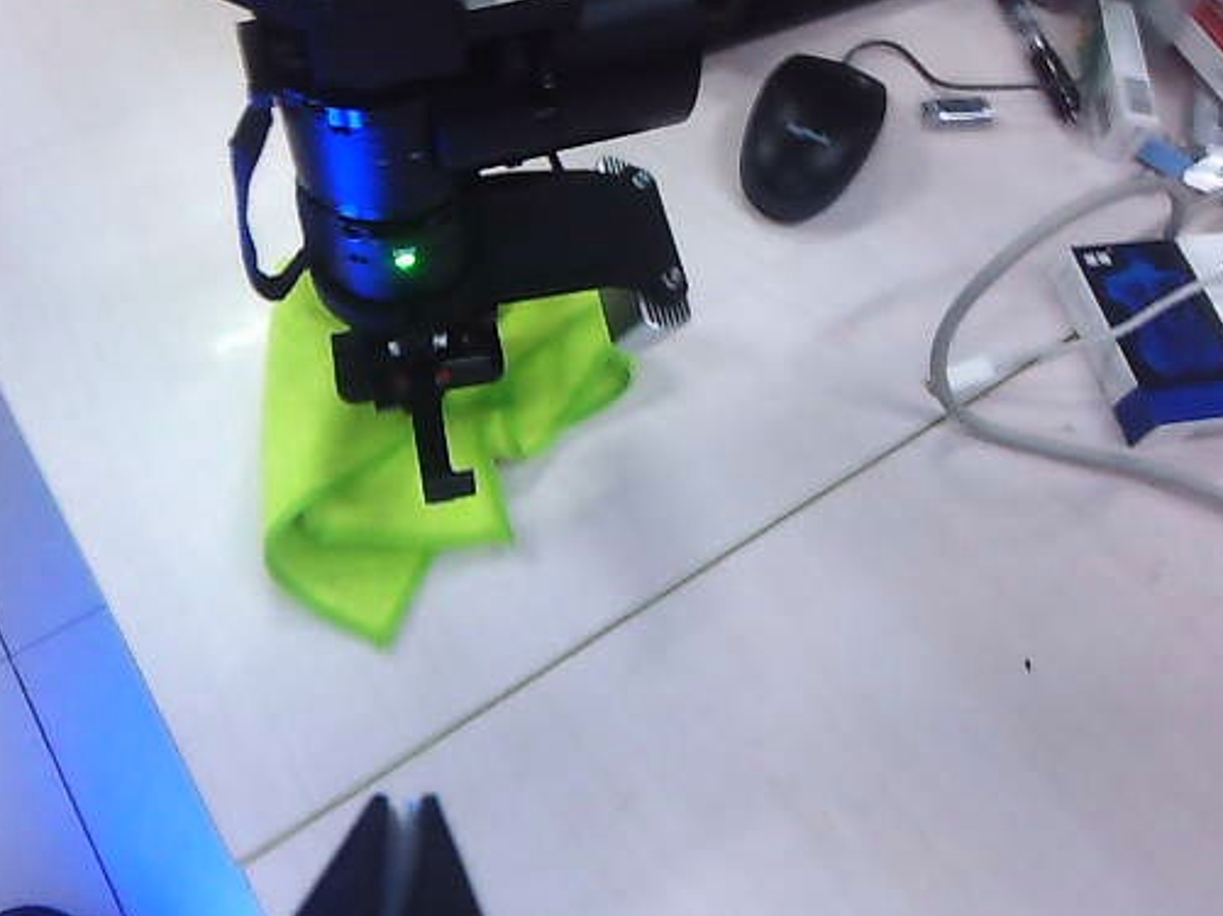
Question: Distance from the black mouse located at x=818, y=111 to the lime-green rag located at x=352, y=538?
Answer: approx. 309 millimeters

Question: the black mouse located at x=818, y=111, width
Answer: approx. 58 millimeters

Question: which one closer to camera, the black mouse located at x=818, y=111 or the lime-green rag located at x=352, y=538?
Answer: the lime-green rag

